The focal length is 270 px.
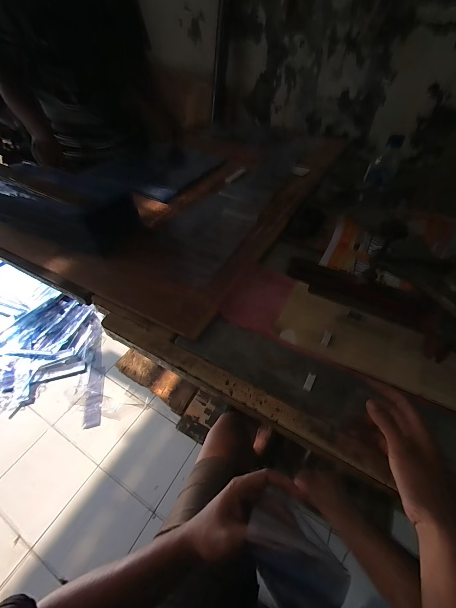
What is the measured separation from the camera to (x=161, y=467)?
44.75 inches

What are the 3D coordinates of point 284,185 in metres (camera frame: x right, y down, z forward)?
(0.187, -0.394, 0.896)

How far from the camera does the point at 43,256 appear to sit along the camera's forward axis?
72.6cm

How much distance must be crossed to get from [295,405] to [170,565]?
25.6 centimetres

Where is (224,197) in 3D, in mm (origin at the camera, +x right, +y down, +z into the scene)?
(-11, -331, 836)

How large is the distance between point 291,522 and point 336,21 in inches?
74.29

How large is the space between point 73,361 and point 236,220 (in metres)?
1.268

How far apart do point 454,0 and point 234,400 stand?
1719mm

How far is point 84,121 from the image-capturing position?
1.018 metres

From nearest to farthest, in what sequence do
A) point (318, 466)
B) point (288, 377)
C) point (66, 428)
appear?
point (288, 377)
point (318, 466)
point (66, 428)

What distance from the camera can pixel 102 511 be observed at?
1.051 meters

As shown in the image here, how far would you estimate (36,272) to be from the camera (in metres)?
0.656

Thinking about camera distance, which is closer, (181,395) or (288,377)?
(288,377)

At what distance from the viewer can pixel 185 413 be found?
1292 mm

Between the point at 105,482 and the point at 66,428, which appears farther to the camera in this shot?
the point at 66,428

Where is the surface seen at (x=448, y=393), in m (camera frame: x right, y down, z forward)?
(0.352, 0.142, 0.431)

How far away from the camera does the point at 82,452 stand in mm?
1184

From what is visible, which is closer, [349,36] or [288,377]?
[288,377]

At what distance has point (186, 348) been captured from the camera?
1.597 ft

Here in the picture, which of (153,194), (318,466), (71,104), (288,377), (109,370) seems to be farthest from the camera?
(109,370)

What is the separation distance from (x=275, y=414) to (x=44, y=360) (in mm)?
1497

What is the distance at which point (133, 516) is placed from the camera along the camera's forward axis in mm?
1029

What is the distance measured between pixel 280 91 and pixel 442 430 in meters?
1.831
